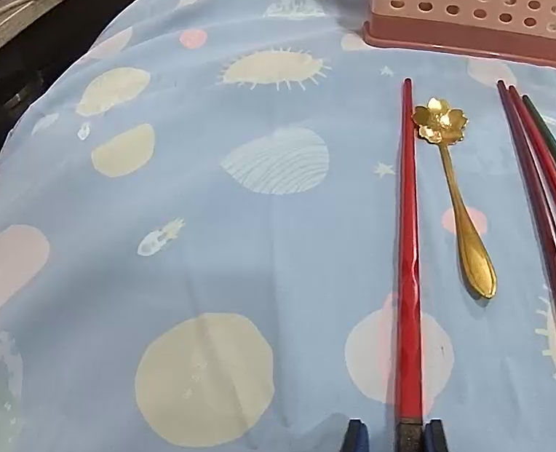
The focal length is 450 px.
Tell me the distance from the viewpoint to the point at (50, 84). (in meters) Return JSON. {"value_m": 0.535}
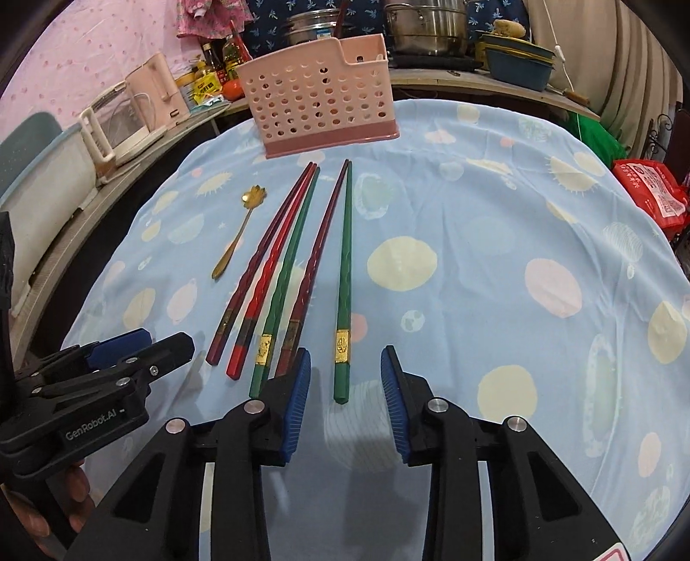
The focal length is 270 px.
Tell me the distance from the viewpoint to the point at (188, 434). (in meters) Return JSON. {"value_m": 0.062}
